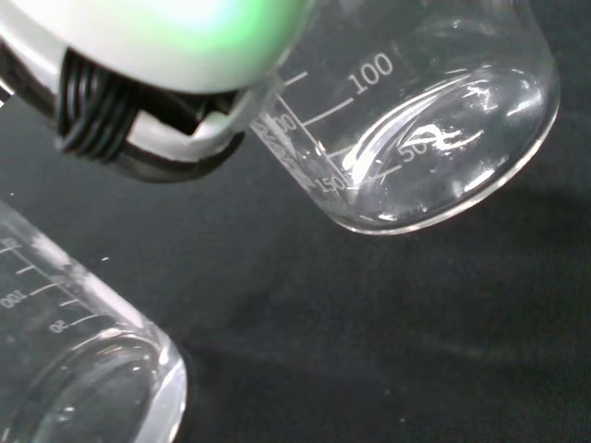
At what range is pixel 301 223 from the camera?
191 mm

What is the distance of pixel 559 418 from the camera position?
110 millimetres

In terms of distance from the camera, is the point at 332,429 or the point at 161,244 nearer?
the point at 332,429

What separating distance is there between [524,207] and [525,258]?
0.017 metres

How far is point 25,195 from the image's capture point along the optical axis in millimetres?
338

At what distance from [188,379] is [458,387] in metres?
0.079

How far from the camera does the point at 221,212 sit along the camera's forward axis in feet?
0.725

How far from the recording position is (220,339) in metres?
0.171

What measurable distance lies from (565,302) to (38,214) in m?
0.272

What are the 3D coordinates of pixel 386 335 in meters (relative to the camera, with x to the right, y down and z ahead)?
(0.022, 0.029, 0.143)

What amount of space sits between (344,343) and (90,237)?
6.22 inches

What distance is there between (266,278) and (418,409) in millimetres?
70

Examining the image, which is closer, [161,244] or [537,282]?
[537,282]

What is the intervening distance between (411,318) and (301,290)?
38 mm

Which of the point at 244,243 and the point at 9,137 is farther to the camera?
the point at 9,137

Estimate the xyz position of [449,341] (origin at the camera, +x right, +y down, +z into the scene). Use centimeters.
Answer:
(3.5, 2.8, 13.3)

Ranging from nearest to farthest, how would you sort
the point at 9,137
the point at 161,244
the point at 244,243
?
the point at 244,243 < the point at 161,244 < the point at 9,137

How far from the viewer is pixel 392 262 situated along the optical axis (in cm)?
15.9

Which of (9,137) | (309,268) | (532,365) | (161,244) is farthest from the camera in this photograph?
(9,137)

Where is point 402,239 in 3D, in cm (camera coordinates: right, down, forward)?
(3.0, 0.5, 16.3)

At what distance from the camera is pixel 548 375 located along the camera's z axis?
0.116 meters

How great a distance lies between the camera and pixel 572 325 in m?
0.121

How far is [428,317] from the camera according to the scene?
14.0cm
